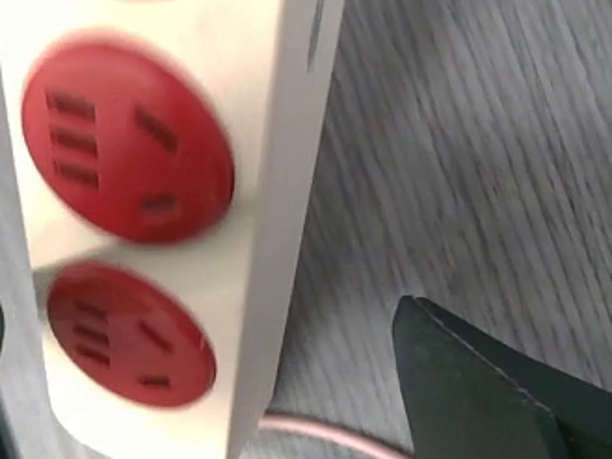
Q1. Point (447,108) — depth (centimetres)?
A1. 15.4

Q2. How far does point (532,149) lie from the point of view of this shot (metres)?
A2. 0.148

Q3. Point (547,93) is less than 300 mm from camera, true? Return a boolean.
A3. True

